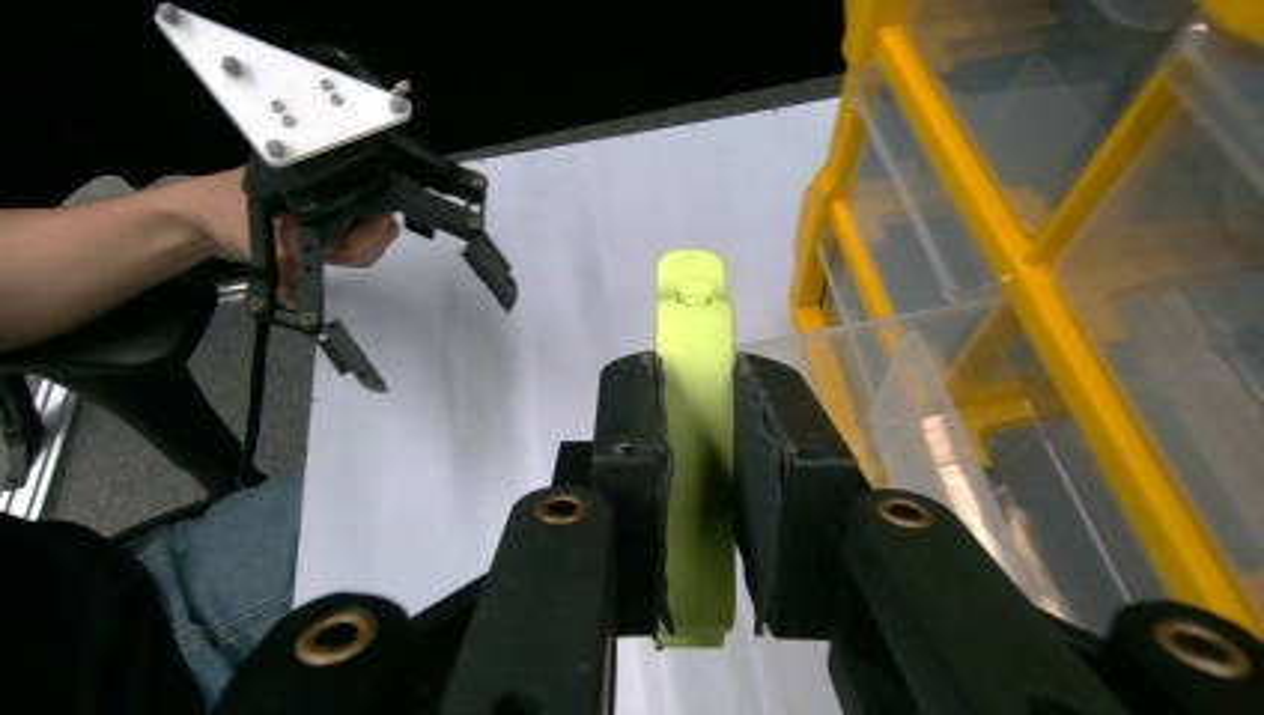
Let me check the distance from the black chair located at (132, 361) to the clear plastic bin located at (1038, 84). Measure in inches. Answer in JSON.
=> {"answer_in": 20.1}
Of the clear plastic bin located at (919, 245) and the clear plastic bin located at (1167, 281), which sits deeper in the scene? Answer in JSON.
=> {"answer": "clear plastic bin located at (919, 245)"}
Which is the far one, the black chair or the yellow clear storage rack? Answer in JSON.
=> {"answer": "black chair"}
